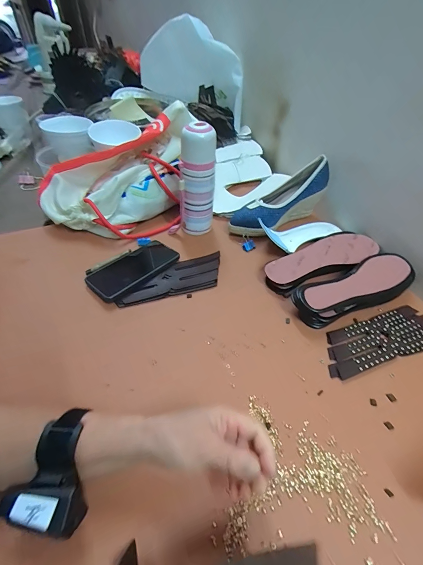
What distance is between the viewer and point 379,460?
1.112 feet

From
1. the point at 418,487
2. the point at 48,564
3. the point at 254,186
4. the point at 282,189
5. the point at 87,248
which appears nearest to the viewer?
the point at 48,564

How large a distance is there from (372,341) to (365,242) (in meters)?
0.222

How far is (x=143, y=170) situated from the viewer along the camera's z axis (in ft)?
1.950

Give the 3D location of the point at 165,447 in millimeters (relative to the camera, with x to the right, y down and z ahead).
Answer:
(-42, 151, 261)

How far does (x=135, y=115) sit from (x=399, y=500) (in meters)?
1.040

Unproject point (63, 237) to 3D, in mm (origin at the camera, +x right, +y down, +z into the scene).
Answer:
(-301, -92, 585)

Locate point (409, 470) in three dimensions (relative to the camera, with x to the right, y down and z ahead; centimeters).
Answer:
(23.2, 22.1, 33.3)

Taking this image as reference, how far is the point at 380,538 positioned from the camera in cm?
29.1

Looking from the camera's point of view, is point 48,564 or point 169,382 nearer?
point 48,564

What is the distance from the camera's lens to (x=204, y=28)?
0.761 m

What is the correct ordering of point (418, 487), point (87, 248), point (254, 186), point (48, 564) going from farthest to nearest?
1. point (254, 186)
2. point (87, 248)
3. point (418, 487)
4. point (48, 564)

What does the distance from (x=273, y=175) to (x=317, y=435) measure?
614 millimetres

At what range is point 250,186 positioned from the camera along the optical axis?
725 mm

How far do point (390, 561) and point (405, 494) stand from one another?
68 mm

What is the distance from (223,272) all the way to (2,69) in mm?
1973

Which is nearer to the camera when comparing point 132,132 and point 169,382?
point 169,382

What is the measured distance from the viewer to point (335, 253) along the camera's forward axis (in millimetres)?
543

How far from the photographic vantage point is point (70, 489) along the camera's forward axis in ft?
0.829

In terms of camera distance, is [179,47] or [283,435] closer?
[283,435]

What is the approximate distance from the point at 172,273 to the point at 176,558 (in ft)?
1.231

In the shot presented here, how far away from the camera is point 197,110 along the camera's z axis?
0.805 m

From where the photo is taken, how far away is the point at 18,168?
2.674ft
